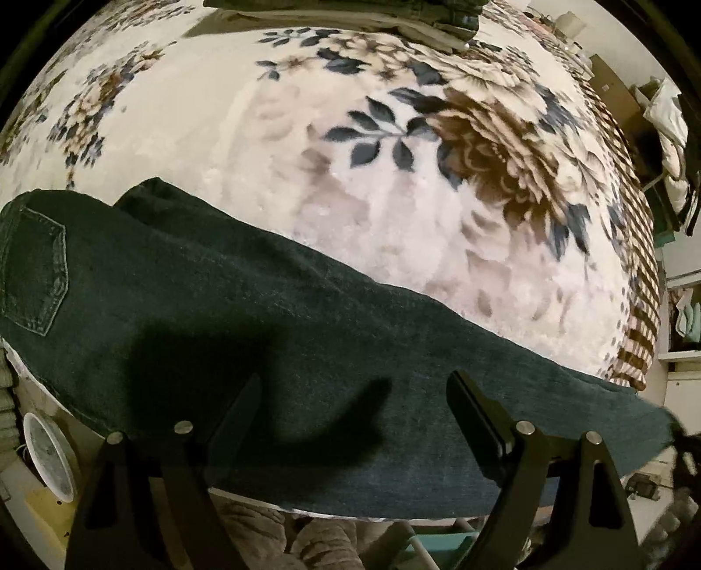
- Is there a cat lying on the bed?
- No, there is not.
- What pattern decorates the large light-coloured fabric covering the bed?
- A floral pattern with leaves
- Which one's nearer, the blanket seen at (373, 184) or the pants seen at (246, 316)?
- The pants
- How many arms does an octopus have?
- Eight arms
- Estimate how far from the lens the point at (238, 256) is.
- About 145 millimeters
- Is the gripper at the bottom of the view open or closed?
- Open
